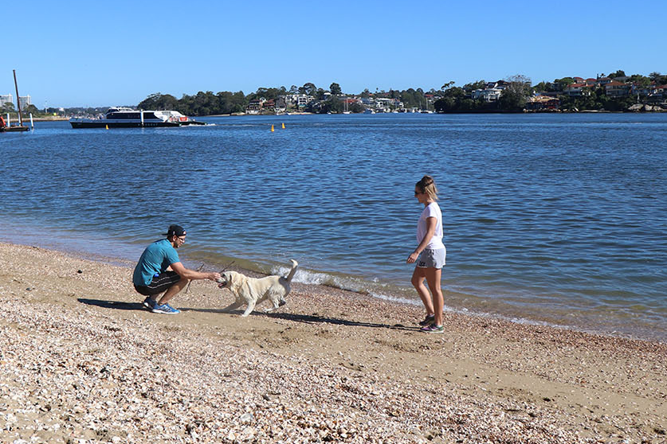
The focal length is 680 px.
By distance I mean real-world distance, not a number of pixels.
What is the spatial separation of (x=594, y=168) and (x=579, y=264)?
2522cm

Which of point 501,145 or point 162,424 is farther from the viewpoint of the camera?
point 501,145

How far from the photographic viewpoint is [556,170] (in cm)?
3659

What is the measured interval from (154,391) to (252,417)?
104 cm

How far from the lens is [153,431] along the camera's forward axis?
17.0 ft

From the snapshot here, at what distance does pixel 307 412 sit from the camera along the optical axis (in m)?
5.87

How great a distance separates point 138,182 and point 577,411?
27.3 meters

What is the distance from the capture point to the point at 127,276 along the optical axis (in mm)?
12783

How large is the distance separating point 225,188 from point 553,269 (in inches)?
672

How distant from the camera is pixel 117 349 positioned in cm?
743

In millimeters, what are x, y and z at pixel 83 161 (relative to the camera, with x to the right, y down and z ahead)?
(-17541, -4265, 46380)

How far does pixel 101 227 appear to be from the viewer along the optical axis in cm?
1917

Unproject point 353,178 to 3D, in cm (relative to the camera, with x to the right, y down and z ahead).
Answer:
(92, -209, 3266)

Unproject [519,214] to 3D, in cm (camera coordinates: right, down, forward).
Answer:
(556, -24, 2087)

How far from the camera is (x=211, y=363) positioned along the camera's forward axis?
7262 mm

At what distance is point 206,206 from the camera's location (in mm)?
22851

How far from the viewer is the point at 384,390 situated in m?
6.83

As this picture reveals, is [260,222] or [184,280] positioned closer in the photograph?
[184,280]

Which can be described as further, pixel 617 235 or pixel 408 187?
pixel 408 187

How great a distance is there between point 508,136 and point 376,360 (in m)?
74.7

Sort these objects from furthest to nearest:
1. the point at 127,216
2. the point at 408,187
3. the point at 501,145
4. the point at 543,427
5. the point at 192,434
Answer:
the point at 501,145 > the point at 408,187 > the point at 127,216 > the point at 543,427 > the point at 192,434

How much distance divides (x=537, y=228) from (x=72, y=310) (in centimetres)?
1271

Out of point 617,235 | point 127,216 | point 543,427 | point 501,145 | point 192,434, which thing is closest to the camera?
point 192,434
